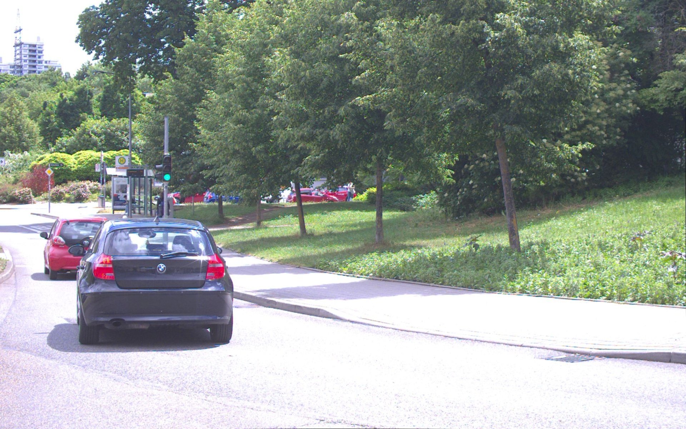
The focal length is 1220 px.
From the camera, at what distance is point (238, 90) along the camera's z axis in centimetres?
4887

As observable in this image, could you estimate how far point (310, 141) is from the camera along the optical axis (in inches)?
1246

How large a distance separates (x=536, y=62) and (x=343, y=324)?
25.3ft

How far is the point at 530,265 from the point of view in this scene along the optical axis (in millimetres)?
22464

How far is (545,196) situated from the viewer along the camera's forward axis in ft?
119

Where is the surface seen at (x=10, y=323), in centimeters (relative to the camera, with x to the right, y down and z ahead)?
(-455, 156, 1689)

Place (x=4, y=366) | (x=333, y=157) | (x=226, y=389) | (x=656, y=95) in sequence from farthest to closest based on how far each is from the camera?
(x=656, y=95), (x=333, y=157), (x=4, y=366), (x=226, y=389)

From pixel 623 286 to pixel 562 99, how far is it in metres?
6.24

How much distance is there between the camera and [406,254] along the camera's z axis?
3011 cm

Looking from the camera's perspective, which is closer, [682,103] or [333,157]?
[333,157]

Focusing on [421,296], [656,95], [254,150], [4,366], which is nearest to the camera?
[4,366]

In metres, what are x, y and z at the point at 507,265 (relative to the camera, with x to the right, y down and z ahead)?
(2.98, 0.99, 21.93)

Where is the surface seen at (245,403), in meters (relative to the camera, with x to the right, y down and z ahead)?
(-0.75, 1.51, 9.66)

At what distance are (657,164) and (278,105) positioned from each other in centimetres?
1211

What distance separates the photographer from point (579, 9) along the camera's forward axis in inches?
882

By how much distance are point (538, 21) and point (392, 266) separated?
600 cm

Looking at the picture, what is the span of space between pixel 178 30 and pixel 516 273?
163 feet

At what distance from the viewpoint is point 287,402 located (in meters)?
9.79

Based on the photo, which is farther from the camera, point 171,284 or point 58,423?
point 171,284

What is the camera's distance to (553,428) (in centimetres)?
854

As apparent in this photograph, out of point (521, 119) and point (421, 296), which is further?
point (521, 119)

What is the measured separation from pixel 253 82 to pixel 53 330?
2401 cm

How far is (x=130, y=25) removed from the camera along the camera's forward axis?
6602 centimetres
